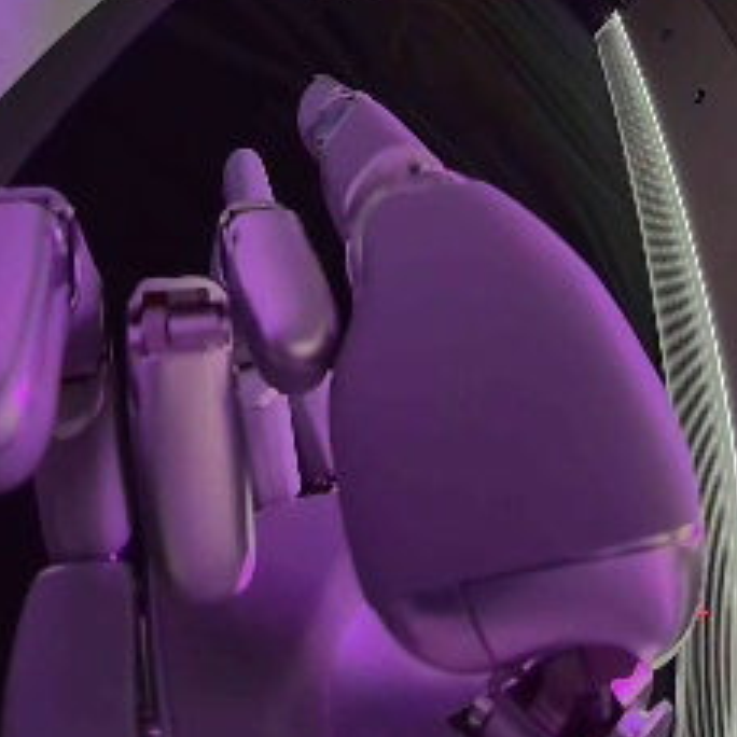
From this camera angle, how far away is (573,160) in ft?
4.933

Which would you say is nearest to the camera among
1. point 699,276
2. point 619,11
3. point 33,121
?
point 33,121

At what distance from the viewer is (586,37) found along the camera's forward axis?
2281 mm

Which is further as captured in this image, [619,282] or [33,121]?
[619,282]

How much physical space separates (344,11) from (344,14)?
14 mm

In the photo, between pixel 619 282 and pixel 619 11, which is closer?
pixel 619 282

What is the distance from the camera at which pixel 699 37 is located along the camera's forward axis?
161.7cm

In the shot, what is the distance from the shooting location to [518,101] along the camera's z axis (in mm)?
1383

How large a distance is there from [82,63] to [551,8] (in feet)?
8.745

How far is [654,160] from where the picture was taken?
1748 millimetres

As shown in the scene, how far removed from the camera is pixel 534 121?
1.412 m

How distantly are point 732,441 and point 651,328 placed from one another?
0.502 m

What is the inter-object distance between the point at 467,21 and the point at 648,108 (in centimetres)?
126.0

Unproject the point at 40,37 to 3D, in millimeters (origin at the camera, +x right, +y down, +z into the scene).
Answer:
(-194, -141, 176)

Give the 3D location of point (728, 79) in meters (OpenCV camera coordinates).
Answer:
(1.727, -0.974, 1.424)

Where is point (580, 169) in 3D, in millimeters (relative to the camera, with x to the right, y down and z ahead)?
(846, -595, 1516)

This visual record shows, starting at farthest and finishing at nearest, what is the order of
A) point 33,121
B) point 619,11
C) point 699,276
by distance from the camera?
point 619,11
point 699,276
point 33,121

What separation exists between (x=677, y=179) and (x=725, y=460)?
1.070 metres

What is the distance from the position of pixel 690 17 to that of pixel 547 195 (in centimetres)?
168.3

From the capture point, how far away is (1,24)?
0.139 m

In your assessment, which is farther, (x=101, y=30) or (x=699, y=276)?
(x=699, y=276)

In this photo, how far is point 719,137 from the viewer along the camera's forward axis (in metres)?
1.434

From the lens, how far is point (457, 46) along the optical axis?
49.27 inches
